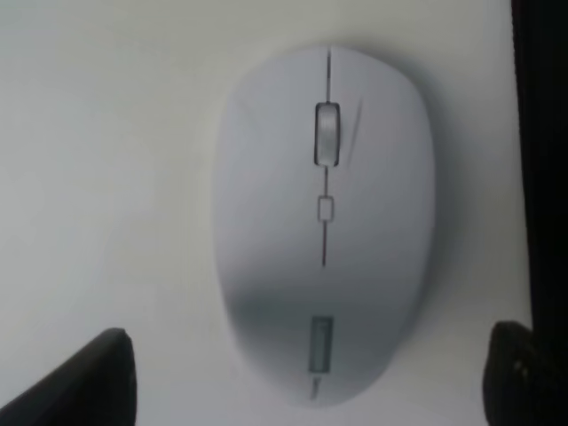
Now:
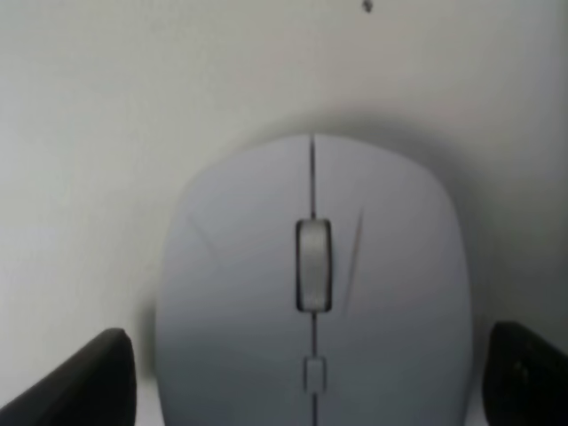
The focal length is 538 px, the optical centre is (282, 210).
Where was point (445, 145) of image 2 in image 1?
[425, 68]
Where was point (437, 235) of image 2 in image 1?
[416, 121]
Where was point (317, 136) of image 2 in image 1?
[332, 48]
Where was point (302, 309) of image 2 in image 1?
[318, 163]
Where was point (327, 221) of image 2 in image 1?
[337, 104]
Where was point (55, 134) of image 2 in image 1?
[135, 44]
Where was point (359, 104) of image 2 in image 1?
[363, 34]
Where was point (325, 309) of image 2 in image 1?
[334, 165]
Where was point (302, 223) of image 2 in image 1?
[320, 105]
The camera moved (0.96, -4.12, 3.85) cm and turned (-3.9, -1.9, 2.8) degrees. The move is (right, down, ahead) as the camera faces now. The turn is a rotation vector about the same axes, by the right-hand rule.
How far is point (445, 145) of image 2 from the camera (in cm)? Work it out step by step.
In image 1: (425, 68)
Lens distortion: small
With the camera's turn undone = (425, 68) rotated by (3.9, 1.9, -2.8) degrees = (439, 19)
Disparity in y = 19 − 145 = -126 px
Pixels from centre = 19 − 210 = -191 px
Depth = (focal length × move down − pixels from centre × move ahead) / disparity = (538 × (-4.12) − (-191) × 3.85) / (-126) = (-2216.56 − (-735.35)) / (-126) = -1481.21 / (-126) = 11.8 cm
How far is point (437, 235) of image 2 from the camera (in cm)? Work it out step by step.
In image 1: (416, 121)
Lens distortion: small
With the camera's turn undone = (416, 121) rotated by (3.9, 1.9, -2.8) degrees = (432, 75)
Disparity in y = 75 − 235 = -160 px
Pixels from centre = 75 − 210 = -135 px
Depth = (focal length × move down − pixels from centre × move ahead) / disparity = (538 × (-4.12) − (-135) × 3.85) / (-160) = (-2216.56 − (-519.75)) / (-160) = -1696.81 / (-160) = 10.6 cm
